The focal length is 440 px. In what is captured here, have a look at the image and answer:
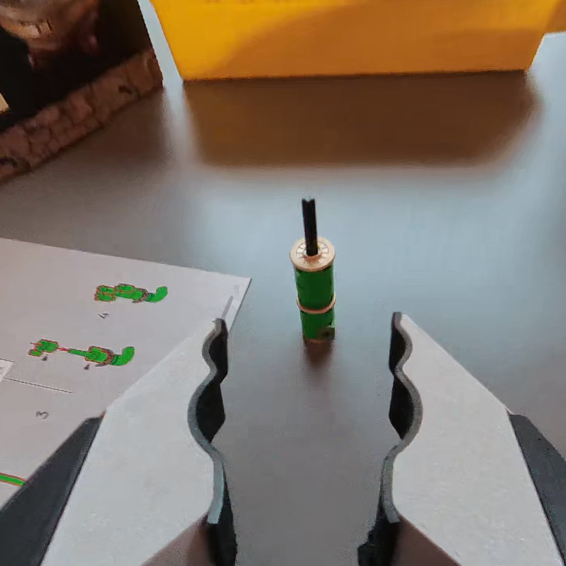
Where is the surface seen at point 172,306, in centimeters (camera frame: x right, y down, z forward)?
(-5.6, 1.5, 23.0)

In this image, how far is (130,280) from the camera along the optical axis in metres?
0.246

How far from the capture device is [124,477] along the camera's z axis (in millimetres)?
75

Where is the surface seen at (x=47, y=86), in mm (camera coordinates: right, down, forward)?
(-148, -118, 315)

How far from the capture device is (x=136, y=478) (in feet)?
0.245

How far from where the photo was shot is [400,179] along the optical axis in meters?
0.281

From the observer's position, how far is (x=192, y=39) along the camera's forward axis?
355 mm

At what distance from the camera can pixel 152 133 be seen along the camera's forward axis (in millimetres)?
339

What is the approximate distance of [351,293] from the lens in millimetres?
225

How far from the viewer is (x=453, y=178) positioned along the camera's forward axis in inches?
10.90

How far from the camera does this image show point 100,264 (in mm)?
255
